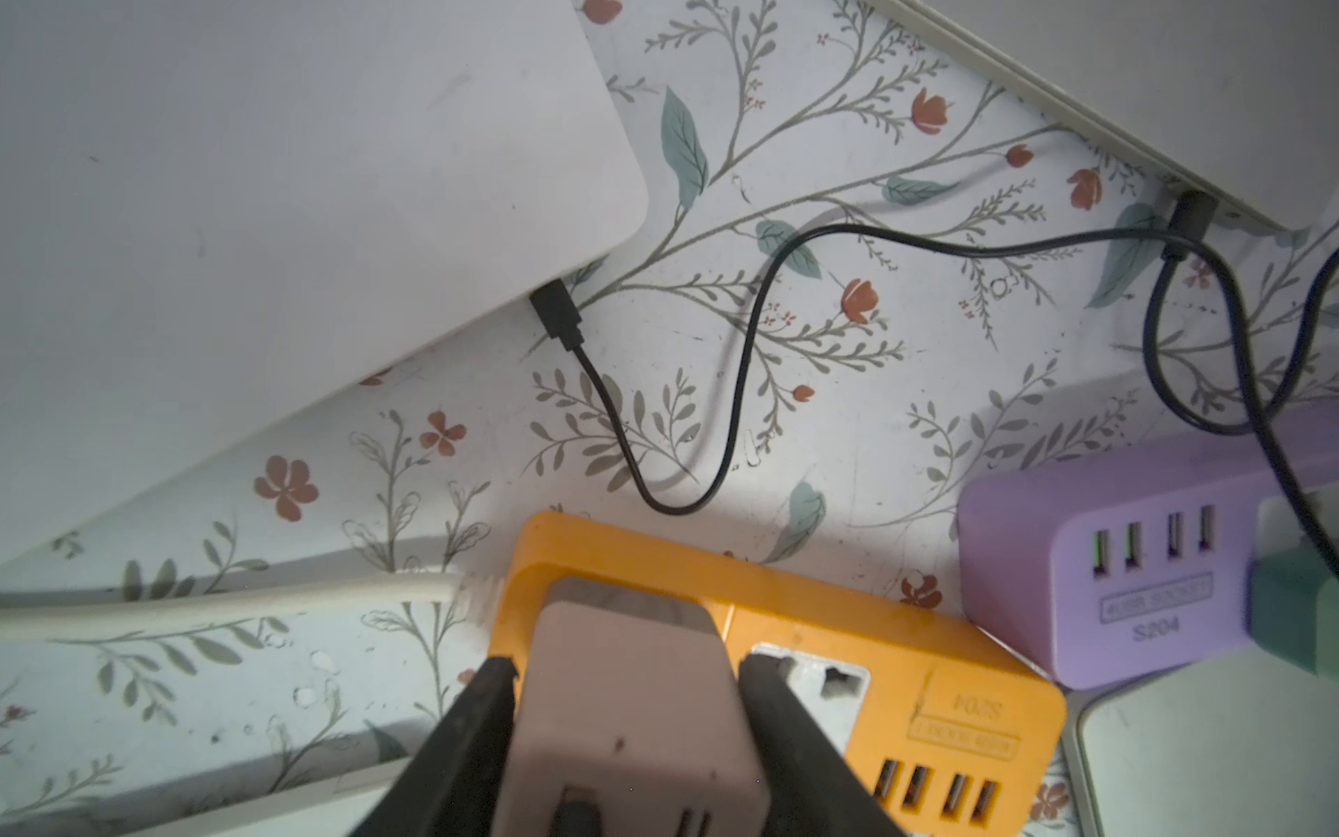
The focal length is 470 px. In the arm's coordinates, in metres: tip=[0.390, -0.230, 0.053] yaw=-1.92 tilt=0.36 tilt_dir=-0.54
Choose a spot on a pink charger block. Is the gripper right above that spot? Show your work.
Pink charger block: pixel (630, 740)
Spot straight below the gripper: (639, 679)
Offset right in the image ~ -0.003 m
Offset up in the image ~ 0.012 m (measured in the arm's xy plane; from this camera angle, the point appears below the landing spot)
Image right, in the arm's axes = (cos(yaw), sin(yaw)) = (cos(-1.92), sin(-1.92)) = (-0.342, -0.940)
Image up, in the arm's axes = (-sin(yaw), cos(yaw)) = (0.940, -0.342)
Move = offset right * image right + offset up * image up = -0.003 * (-0.342, -0.940) + 0.012 * (0.940, -0.342) = (0.012, -0.001) m
New position = tip + move = (0.390, -0.230) + (0.012, -0.001) = (0.402, -0.231) m
Distance to move = sqrt(0.012**2 + (-0.001)**2) = 0.012 m
Lined up (within 0.02 m)? 0.012 < 0.02, so yes
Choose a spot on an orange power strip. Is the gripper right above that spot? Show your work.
Orange power strip: pixel (905, 674)
Spot straight below the gripper: (639, 679)
Offset right in the image ~ 0.071 m
Offset up in the image ~ -0.017 m
Image right, in the arm's axes = (cos(yaw), sin(yaw)) = (cos(-1.92), sin(-1.92)) = (-0.342, -0.940)
Image up, in the arm's axes = (-sin(yaw), cos(yaw)) = (0.940, -0.342)
Move = offset right * image right + offset up * image up = 0.071 * (-0.342, -0.940) + (-0.017) * (0.940, -0.342) = (-0.040, -0.061) m
New position = tip + move = (0.390, -0.230) + (-0.040, -0.061) = (0.350, -0.291) m
Distance to move = sqrt((-0.040)**2 + (-0.061)**2) = 0.073 m
Lined up (within 0.02 m)? 0.073 >= 0.02, so no
